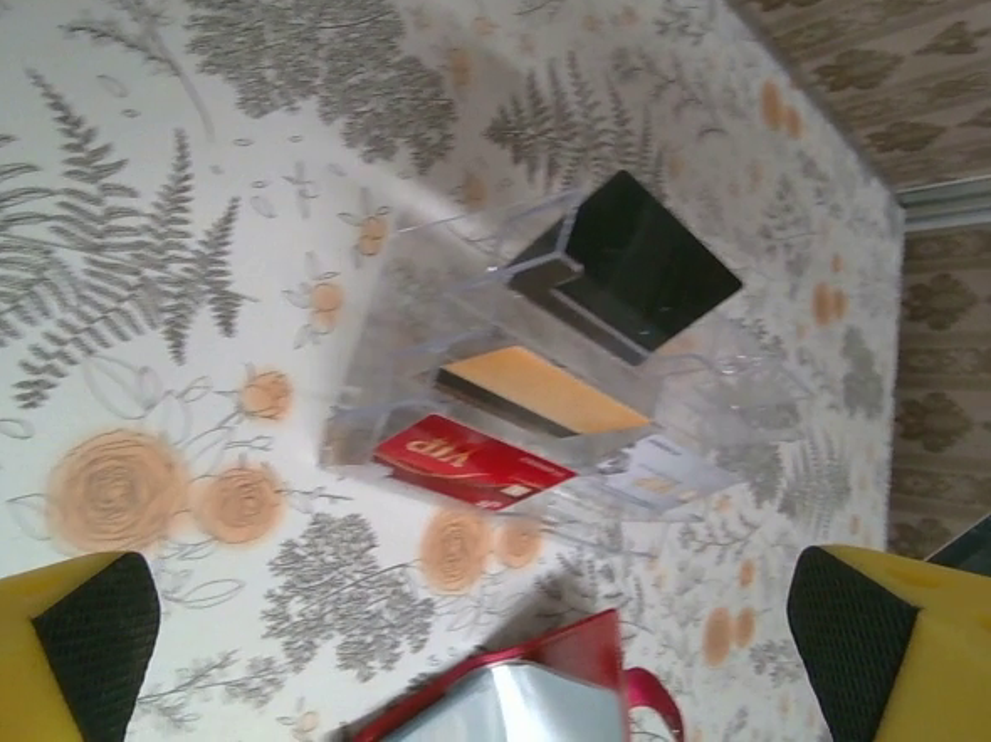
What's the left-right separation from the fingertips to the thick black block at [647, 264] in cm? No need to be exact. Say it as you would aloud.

right by six centimetres

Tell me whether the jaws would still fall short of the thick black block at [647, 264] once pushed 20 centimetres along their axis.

no

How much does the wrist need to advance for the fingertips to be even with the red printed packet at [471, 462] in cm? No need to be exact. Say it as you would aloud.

fourteen centimetres

